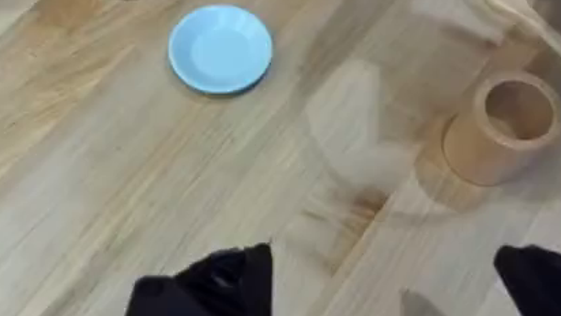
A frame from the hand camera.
### narrower than 10 centimetres, the wooden cup seen at x=516, y=105? Answer yes or no.
Yes.

